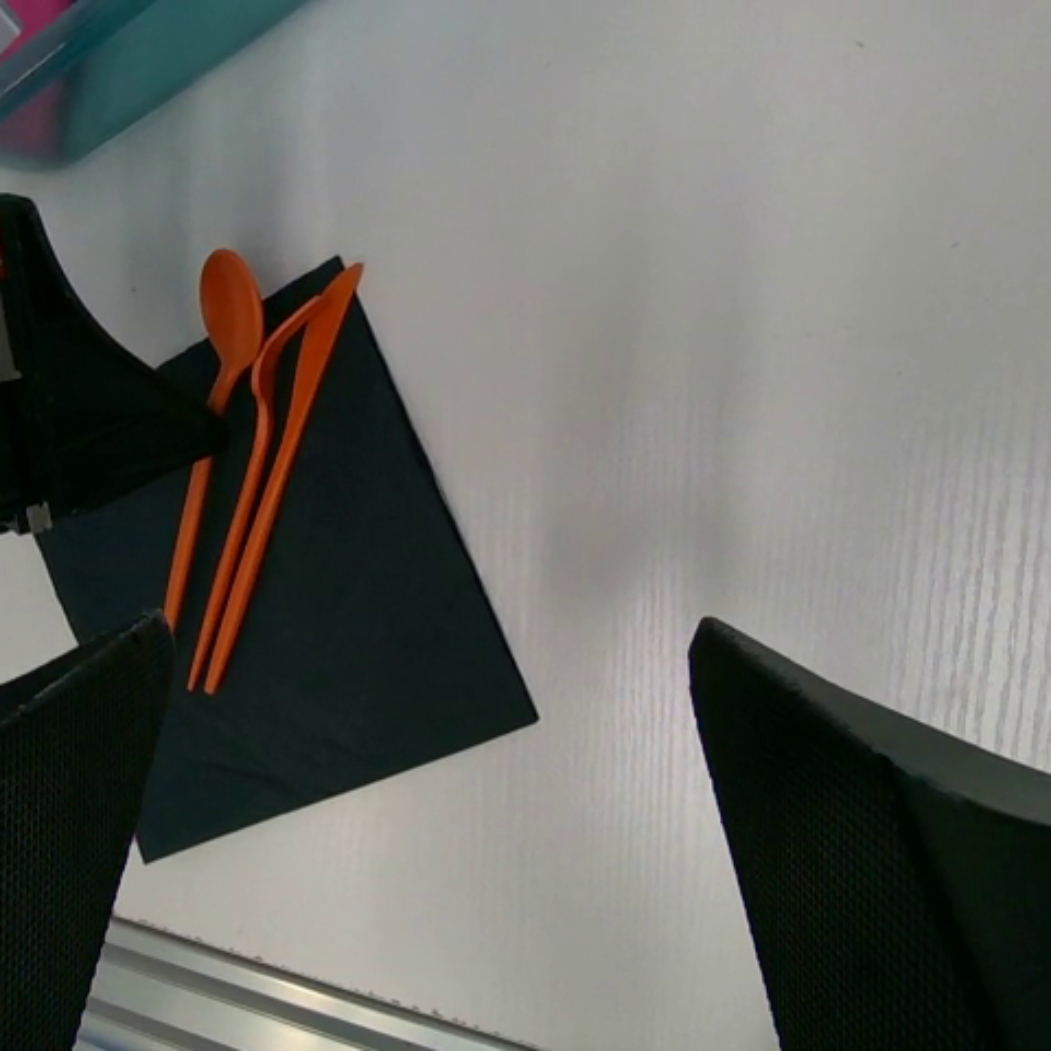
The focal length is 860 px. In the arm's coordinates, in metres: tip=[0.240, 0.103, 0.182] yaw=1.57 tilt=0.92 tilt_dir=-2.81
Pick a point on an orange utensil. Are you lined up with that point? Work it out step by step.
Orange utensil: pixel (320, 338)
Spot straight below the gripper: (622, 566)
Offset right in the image ≈ -0.119 m
Offset up in the image ≈ 0.087 m
Image right, in the arm's axes = (cos(yaw), sin(yaw)) = (cos(1.57), sin(1.57)) = (0.001, 1.000)
Image up, in the arm's axes = (-sin(yaw), cos(yaw)) = (-1.000, 0.001)
Move = offset right × image right + offset up × image up = -0.119 × (0.001, 1.000) + 0.087 × (-1.000, 0.001) = (-0.087, -0.119) m
Goal = tip + move = (0.240, 0.103) + (-0.087, -0.119) = (0.153, -0.016) m
Distance to move = √((-0.087)² + (-0.119)²) = 0.147 m
Lined up (within 0.02 m)? 0.147 ≥ 0.02, so no
